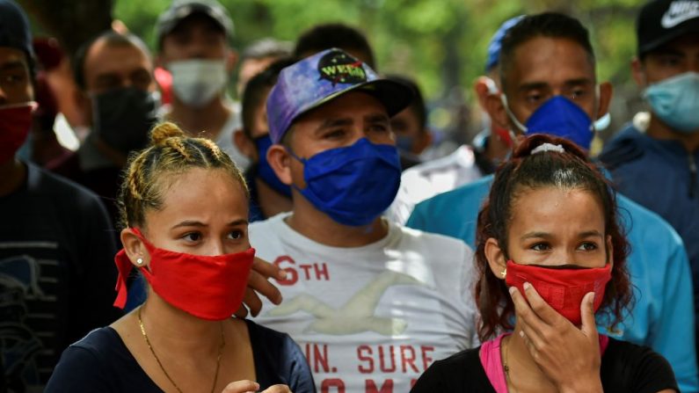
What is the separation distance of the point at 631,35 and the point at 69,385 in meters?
41.4

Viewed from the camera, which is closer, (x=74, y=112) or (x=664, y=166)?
(x=664, y=166)

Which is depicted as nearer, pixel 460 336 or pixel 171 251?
pixel 171 251

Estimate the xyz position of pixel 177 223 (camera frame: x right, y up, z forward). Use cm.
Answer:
(-59, -9, 677)

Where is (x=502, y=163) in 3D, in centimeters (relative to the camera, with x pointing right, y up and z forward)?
(59, 13, 766)

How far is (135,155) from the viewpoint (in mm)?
7668

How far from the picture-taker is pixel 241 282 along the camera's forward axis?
6.90 m

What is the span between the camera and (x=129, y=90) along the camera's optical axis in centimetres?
1287

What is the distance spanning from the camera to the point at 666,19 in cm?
1130

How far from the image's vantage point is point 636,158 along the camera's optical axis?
11.1 meters

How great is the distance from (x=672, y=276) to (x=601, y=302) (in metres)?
1.67

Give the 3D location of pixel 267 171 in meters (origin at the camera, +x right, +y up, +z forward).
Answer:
(-0.44, 0.14, 10.74)

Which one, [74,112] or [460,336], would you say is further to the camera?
[74,112]

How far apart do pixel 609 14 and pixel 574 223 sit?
40.1m

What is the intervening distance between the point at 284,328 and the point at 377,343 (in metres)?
0.39

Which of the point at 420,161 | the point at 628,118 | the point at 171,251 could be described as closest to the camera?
the point at 171,251

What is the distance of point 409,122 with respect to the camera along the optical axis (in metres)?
16.4

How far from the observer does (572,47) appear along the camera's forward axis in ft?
32.7

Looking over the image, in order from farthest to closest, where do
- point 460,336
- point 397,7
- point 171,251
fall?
1. point 397,7
2. point 460,336
3. point 171,251

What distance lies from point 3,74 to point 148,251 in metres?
2.63

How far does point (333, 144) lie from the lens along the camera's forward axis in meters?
8.51

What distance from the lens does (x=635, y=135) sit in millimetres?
11336

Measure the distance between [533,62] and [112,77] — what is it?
161 inches
